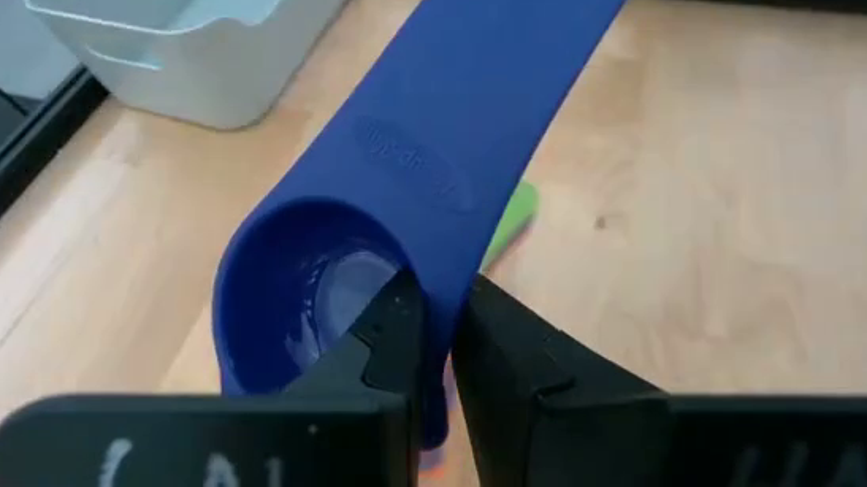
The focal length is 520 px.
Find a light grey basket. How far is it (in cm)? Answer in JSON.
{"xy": [187, 2], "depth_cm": 40.0}
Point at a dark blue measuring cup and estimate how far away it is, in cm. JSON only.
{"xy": [389, 199], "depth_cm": 9.5}
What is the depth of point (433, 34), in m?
0.10
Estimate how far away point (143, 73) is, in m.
0.30
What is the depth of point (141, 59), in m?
0.29
